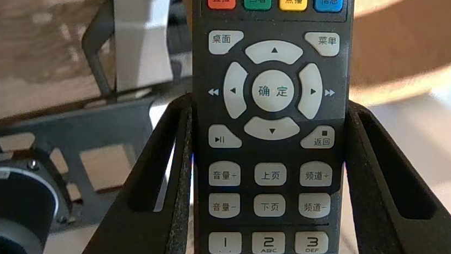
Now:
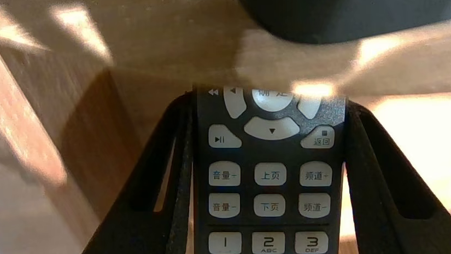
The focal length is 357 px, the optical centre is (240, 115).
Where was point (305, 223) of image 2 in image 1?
moved
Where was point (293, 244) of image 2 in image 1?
moved
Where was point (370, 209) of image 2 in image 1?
on the gripper
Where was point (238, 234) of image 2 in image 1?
moved
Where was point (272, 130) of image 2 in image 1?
moved
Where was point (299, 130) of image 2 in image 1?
moved
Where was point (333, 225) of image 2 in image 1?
on the gripper
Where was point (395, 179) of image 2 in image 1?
on the gripper
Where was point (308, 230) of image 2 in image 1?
moved
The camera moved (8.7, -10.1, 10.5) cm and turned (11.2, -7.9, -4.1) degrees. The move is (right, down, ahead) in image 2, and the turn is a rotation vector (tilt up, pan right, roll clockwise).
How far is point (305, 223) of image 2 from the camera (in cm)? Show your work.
Match in image 1: it moved, so can't triangulate
Depth ≈ 9.5 cm
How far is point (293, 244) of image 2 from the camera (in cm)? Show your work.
Match in image 1: it moved, so can't triangulate
Depth ≈ 9.6 cm
